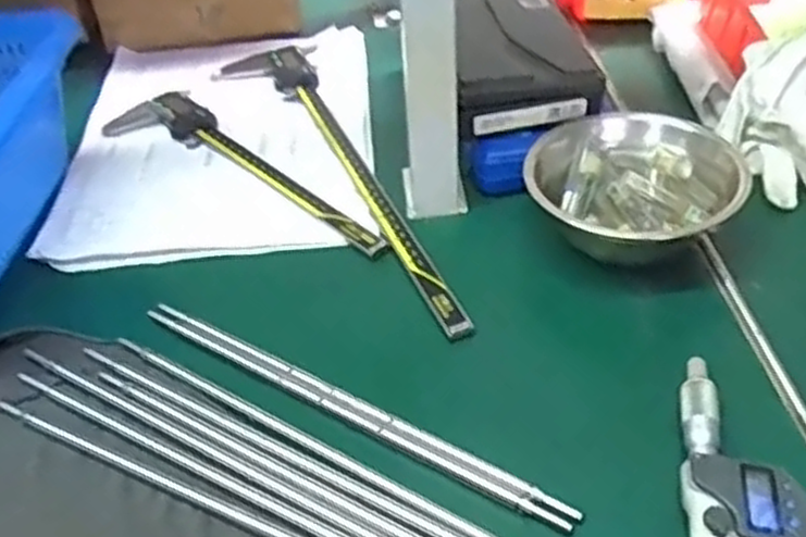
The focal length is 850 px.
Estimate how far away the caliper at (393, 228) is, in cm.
61.8
